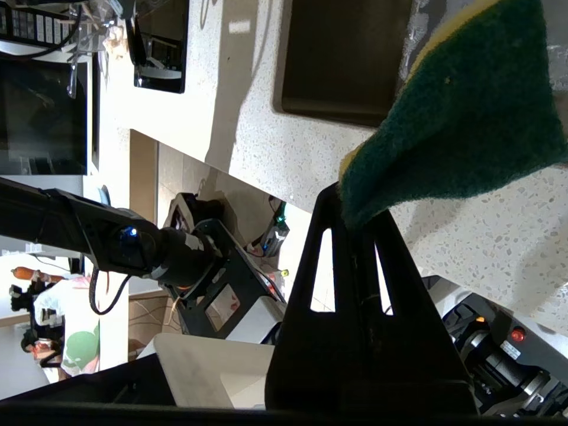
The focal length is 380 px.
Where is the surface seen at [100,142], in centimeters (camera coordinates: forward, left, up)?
(127.6, 58.8, 22.7)

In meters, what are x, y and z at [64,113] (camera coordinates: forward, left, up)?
(1.230, 0.674, 0.309)

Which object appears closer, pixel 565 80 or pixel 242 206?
pixel 565 80

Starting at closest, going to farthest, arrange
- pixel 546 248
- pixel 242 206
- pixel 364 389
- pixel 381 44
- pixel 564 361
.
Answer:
pixel 364 389 < pixel 546 248 < pixel 381 44 < pixel 564 361 < pixel 242 206

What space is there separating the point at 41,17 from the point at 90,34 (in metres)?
0.160

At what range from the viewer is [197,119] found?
662 mm

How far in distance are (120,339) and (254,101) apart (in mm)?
1182

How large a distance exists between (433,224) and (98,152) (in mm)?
1252

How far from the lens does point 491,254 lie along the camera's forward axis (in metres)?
0.254

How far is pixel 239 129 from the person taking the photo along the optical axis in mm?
543

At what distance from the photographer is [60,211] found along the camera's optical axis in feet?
1.575

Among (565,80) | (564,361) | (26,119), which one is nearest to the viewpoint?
(565,80)

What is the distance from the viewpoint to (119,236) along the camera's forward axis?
530 millimetres

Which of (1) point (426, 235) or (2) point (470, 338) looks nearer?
(1) point (426, 235)

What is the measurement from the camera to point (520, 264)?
238 mm

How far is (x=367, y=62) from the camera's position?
514 millimetres

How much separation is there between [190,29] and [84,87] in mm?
704

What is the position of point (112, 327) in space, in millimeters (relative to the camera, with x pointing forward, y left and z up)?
(1410, 609, -409)

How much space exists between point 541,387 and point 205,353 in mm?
876

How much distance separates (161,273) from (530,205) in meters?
0.497

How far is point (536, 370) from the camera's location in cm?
81.1

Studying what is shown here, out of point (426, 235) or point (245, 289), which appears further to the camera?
point (245, 289)

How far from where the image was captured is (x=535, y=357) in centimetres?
76.7
